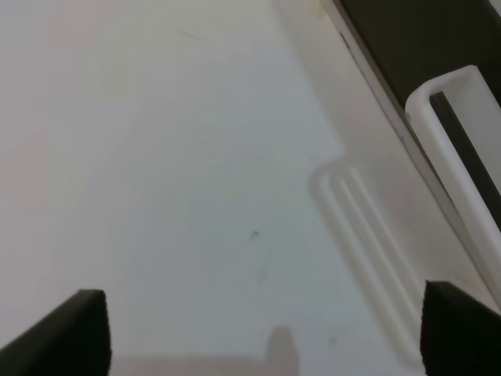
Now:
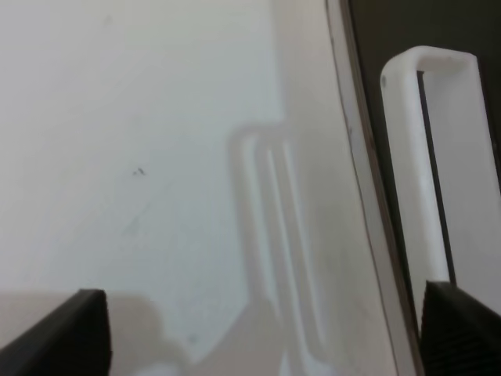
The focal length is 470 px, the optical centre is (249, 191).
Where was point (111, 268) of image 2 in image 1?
[260, 307]
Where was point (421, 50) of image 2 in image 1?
[428, 85]
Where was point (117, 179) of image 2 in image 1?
[242, 244]
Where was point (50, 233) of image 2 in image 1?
[213, 297]
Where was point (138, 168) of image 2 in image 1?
[252, 232]
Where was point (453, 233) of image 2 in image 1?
out of view
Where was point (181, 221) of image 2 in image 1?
[295, 258]
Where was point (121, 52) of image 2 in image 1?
[213, 153]
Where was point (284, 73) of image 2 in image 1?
[332, 115]
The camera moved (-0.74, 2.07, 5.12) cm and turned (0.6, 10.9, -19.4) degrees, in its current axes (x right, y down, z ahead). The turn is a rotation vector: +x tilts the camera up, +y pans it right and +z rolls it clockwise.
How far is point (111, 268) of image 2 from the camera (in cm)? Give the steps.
Same point in image 1: (260, 307)
Lens distortion: small
Without the rotation = (260, 307) rotated by (-0.6, -10.9, 19.4) degrees = (130, 296)
Shift in y = 296 − 268 = 28 px
Pixels from centre = 296 − 191 = 105 px
Depth = (focal length × move down − pixels from centre × move ahead) / shift = (470 × 2.07 − 105 × 5.12) / 28 = (972.9 − 537.6) / 28 = 435.3 / 28 = 15.5 cm
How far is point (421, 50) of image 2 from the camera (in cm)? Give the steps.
Same point in image 1: (428, 85)
Lens distortion: small
Without the rotation = (428, 85) rotated by (-0.6, -10.9, 19.4) degrees = (355, 143)
Shift in y = 143 − 50 = 93 px
Pixels from centre = 143 − 191 = -48 px
Depth = (focal length × move down − pixels from centre × move ahead) / shift = (470 × 2.07 − (-48) × 5.12) / 93 = (972.9 − (-245.76)) / 93 = 1218.66 / 93 = 13.1 cm
